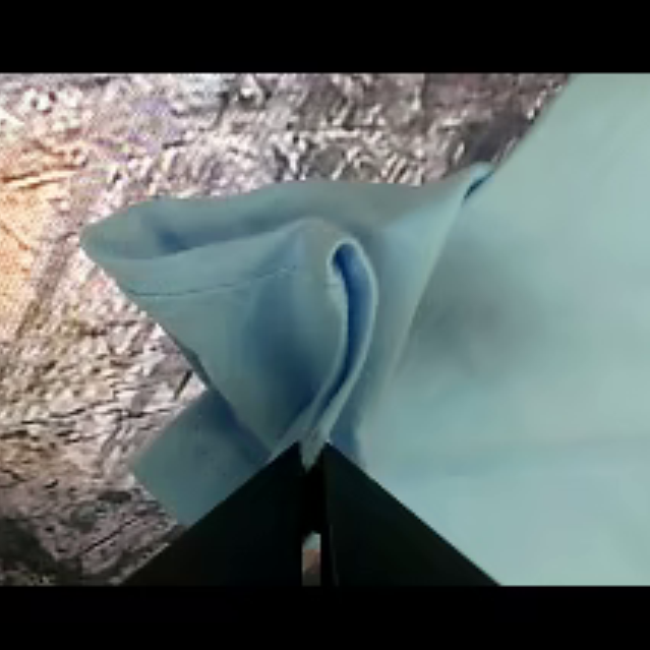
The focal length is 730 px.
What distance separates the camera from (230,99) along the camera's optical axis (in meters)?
0.185

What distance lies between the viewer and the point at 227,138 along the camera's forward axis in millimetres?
188

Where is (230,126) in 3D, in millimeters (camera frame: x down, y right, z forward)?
(-51, -24, 187)

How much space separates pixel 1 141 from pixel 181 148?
4.3 centimetres

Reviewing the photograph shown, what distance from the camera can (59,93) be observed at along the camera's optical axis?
6.80 inches

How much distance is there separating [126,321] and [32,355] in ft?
0.089

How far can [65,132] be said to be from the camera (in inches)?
6.96

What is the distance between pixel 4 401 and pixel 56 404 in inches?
0.55

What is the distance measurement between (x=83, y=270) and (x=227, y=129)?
0.053 metres

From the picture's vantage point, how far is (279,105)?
0.189 m

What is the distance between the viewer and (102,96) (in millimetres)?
176

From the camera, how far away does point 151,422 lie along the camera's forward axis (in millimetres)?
217

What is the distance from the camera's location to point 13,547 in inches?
8.72

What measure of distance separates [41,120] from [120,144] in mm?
19

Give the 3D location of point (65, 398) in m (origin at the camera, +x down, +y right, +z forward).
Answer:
(0.021, -0.074, 0.207)

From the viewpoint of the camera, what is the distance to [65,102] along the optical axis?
0.174 metres

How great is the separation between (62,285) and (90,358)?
0.023 meters

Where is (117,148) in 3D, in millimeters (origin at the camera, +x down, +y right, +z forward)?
(-44, -52, 182)
